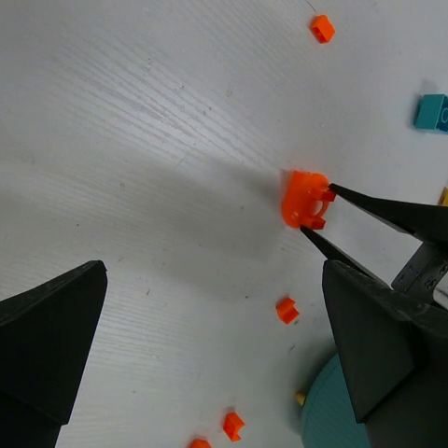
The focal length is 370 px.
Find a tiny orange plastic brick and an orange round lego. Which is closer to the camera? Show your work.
Tiny orange plastic brick: pixel (232, 425), depth ≈ 31.0 cm
Orange round lego: pixel (307, 200), depth ≈ 27.7 cm
Comparison: 27.7 < 31.0
Closer: orange round lego
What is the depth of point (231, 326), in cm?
29.0
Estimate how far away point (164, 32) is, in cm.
20.3
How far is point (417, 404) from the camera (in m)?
0.08
